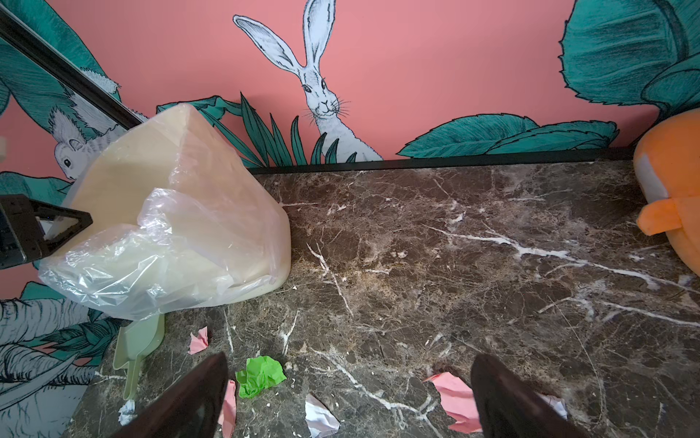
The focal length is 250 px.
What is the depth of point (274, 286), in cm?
46.0
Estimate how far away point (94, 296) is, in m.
0.27
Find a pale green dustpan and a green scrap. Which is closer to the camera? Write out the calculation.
Pale green dustpan: pixel (139, 338), depth ~ 55.1 cm
Green scrap: pixel (261, 376), depth ~ 40.1 cm
Depths: 40.1 < 55.1
Closer to the camera: green scrap
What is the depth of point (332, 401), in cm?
36.1
